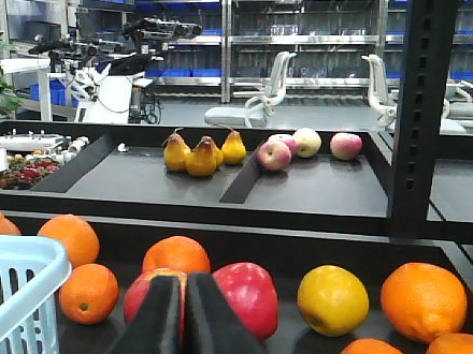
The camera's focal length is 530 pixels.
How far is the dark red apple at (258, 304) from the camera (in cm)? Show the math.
Real span ≈ 8.5 cm
Edges: (234, 264), (274, 330)
Apparent span = √((274 − 234)² + (330 − 264)²) = 77 px
Distance from the camera = focal length × real span / apparent span = 530 × 8.5 / 77 = 58.5 cm
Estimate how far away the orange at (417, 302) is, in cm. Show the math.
Real span ≈ 9.0 cm
Edges: (386, 315), (462, 285)
Apparent span = √((462 − 386)² + (315 − 285)²) = 82 px
Distance from the camera = focal length × real span / apparent span = 530 × 9.0 / 82 = 58.2 cm
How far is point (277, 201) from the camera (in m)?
1.12
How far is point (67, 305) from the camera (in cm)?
65.5
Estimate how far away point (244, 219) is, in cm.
89.7
